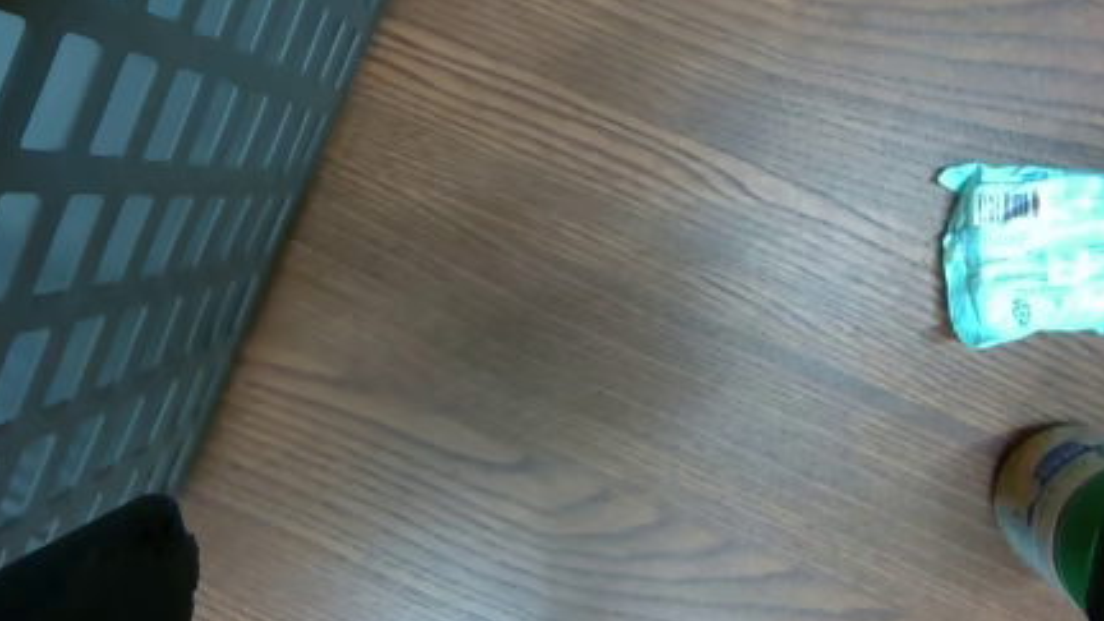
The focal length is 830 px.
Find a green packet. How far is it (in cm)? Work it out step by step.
Pixel: (1084, 251)
Opposite edges: (1095, 332), (1103, 173)
Size in the image = √((1103 - 1095)² + (332 - 173)²) = 159 px
True size ≈ 6.6 cm
Depth = focal length × true size / size in the image = 830 × 6.6 / 159 = 34.5 cm
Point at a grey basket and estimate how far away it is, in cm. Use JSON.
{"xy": [44, 177], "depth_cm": 18.0}
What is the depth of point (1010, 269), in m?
0.35
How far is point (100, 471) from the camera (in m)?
0.27
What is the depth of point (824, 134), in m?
0.37
